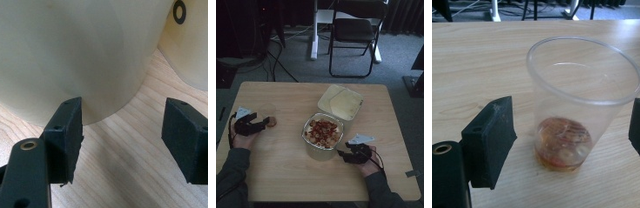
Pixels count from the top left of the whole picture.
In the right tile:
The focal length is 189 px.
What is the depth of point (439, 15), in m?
1.51
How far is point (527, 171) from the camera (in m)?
0.16
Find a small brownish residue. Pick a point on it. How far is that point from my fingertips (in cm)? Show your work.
Where the fingertips would meet: pixel (571, 116), depth ~ 11.4 cm
Small brownish residue: pixel (563, 143), depth ~ 13.6 cm
Forward = object depth - fingertip depth = 13.6 - 11.4 = 2.2 cm
Right of the fingertips ~ -0.4 cm
Down from the fingertips ~ 2.1 cm
Total distance = sqrt(forward**2 + right**2 + down**2) = sqrt(2.2**2 + (-0.4)**2 + 2.1**2) = 3.1 cm
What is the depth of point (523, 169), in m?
0.16
